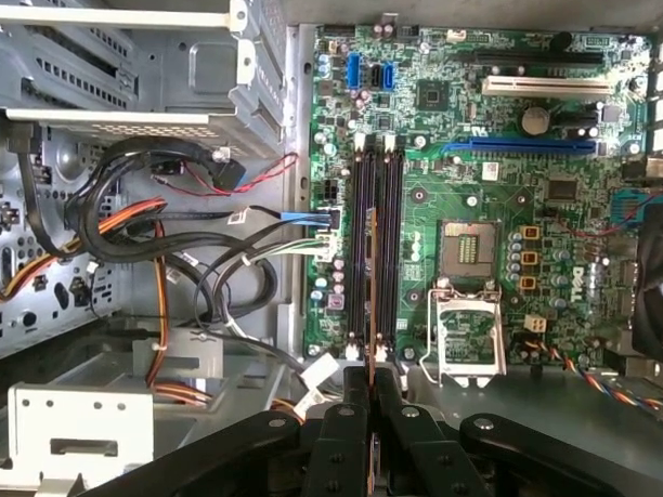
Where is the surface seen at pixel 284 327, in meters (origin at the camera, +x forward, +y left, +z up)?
(0.324, 0.035, -0.060)

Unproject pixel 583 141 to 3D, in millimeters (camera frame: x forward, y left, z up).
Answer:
(299, -179, 76)

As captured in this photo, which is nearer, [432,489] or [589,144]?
[432,489]

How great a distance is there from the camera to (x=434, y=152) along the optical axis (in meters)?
0.31

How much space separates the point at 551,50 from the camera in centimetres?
29.9

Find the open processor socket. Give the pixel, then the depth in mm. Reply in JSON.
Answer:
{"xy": [467, 250], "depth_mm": 312}

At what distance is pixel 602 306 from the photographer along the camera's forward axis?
0.32 meters

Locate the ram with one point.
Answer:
(372,289)

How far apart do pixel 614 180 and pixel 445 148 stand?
0.13 metres

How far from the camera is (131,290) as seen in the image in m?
0.33

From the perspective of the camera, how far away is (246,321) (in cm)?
33.4

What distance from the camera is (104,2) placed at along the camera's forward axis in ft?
0.91

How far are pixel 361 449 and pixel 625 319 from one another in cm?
30.8

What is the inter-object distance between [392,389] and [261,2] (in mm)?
189

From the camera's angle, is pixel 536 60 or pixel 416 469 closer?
pixel 416 469

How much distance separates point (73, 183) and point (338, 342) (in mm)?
208

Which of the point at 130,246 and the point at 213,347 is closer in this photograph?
the point at 130,246

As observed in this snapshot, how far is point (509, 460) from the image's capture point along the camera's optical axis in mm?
95

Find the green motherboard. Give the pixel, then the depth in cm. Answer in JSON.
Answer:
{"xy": [554, 127], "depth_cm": 30.4}

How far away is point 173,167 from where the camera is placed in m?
0.29
